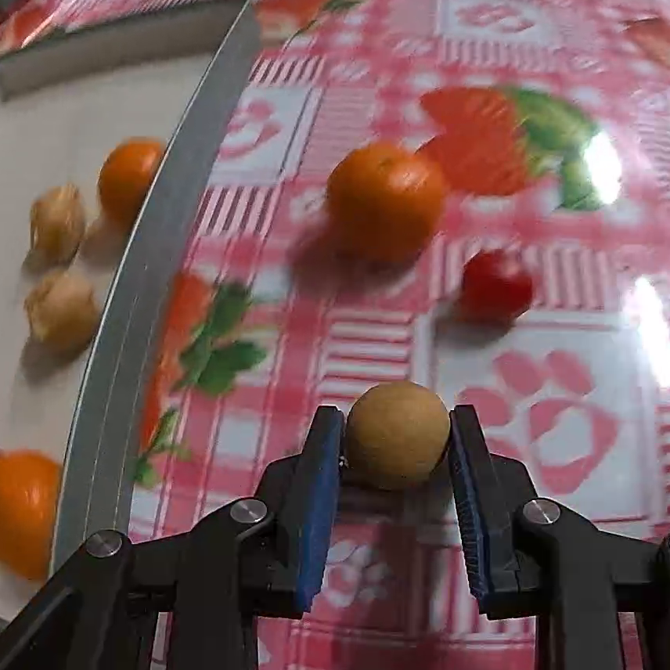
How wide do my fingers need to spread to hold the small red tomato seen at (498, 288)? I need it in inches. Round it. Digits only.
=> 1
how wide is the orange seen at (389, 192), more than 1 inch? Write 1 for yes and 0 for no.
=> 1
